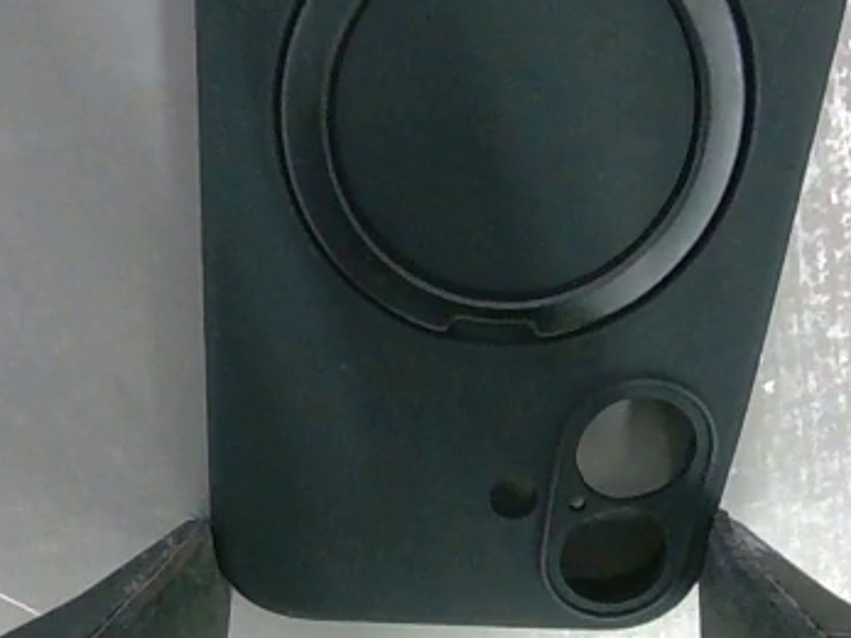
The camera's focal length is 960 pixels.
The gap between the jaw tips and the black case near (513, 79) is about 7.0 cm.
